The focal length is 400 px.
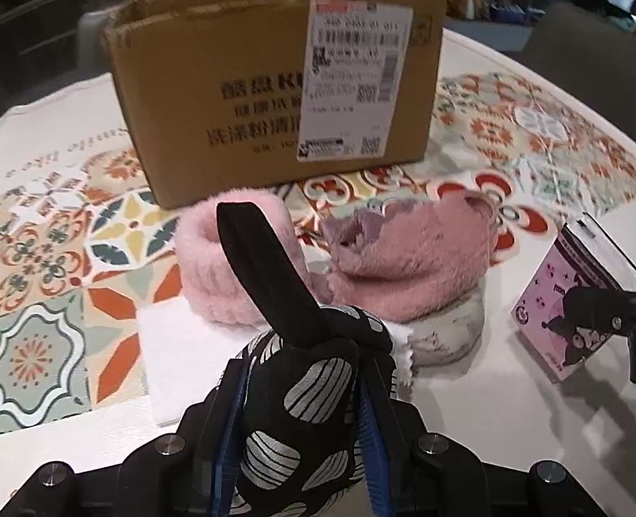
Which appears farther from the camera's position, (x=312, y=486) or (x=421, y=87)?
(x=421, y=87)

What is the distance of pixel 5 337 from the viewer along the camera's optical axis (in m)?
0.22

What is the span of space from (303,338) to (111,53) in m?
0.22

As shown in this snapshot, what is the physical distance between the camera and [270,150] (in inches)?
11.24

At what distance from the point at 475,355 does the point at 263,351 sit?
16.5 centimetres

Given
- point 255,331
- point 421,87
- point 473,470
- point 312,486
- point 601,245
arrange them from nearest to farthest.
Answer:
point 473,470 → point 312,486 → point 601,245 → point 255,331 → point 421,87

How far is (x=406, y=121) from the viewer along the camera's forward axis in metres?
0.30

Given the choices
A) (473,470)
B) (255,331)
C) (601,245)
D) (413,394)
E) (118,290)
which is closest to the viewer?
(473,470)

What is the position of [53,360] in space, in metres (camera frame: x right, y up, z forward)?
(-0.169, -0.065, 0.209)

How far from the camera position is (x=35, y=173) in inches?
14.07

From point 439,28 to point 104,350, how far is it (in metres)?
0.31

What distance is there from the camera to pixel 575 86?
50.8cm

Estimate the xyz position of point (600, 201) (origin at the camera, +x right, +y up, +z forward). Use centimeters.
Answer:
(27.4, 5.7, 31.4)

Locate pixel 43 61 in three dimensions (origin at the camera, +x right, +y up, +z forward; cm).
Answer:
(-216.9, 160.0, 234.2)

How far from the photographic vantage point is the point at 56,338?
22.0cm

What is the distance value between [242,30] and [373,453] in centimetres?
23.4

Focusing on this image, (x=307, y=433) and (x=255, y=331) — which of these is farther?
(x=255, y=331)

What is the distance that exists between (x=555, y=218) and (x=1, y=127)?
74.9 cm

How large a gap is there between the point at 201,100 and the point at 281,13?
7.8 cm

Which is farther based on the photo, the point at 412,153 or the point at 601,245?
the point at 412,153

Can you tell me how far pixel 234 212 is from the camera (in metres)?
0.09

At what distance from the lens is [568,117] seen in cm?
42.9

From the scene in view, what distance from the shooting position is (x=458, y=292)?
0.665ft
